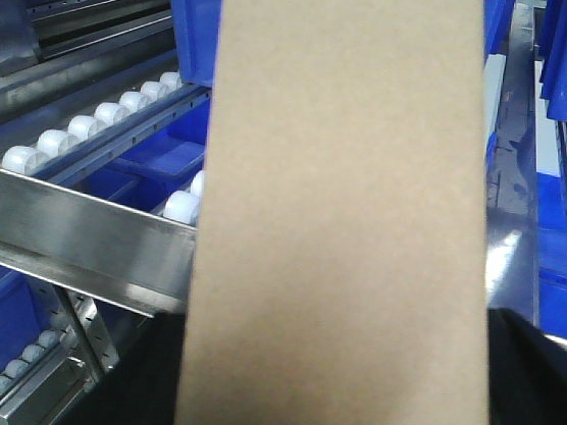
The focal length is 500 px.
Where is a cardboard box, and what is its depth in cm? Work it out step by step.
Position in the image: (337, 213)
Endpoints: (199, 223), (484, 223)
Span in the image = 484 - 199 = 285 px
True span ≈ 4.9 cm
Distance from the camera = focal length × true span / span in the image = 500 × 4.9 / 285 = 8.6 cm
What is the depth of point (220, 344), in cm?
8.4
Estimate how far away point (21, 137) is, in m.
0.482
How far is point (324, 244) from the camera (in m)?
0.086
